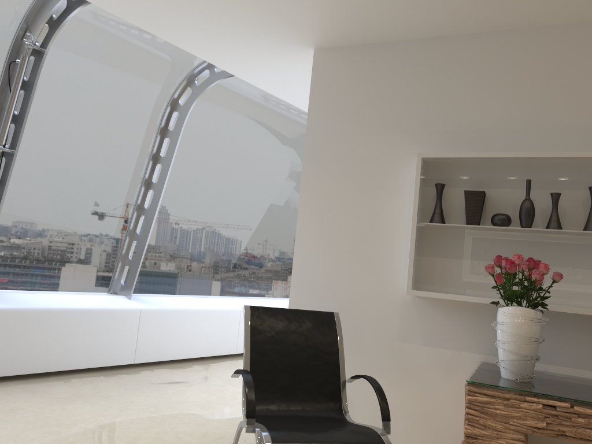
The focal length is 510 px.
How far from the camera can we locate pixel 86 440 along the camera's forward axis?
3253 millimetres

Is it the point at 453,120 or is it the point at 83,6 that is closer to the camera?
the point at 453,120

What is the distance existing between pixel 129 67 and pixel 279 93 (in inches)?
58.2

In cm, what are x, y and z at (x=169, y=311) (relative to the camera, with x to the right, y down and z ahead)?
(-142, 101, 575)

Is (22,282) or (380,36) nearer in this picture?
(380,36)

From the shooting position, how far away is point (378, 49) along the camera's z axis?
373 centimetres

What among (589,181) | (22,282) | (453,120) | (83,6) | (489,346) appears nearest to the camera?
(589,181)

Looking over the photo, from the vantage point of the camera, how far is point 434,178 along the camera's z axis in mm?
3274

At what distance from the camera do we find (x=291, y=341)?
10.2 ft

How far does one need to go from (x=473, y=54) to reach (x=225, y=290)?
474cm

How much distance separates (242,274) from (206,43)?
3.88 meters

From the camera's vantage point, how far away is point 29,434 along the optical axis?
3.26m

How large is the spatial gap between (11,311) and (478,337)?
3.79 meters

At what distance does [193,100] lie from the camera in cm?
534

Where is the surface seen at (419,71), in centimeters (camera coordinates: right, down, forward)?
(86, -105, 358)

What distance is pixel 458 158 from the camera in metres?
3.23

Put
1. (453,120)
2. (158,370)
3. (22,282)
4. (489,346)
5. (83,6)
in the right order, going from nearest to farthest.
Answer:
(489,346)
(453,120)
(83,6)
(22,282)
(158,370)

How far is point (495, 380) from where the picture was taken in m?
2.57

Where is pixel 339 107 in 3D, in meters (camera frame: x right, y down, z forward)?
(0.32, -0.85, 3.80)

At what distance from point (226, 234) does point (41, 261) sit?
2373 millimetres

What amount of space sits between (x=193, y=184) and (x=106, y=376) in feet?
7.71

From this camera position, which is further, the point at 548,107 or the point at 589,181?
the point at 548,107

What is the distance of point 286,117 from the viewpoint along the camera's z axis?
6600 millimetres
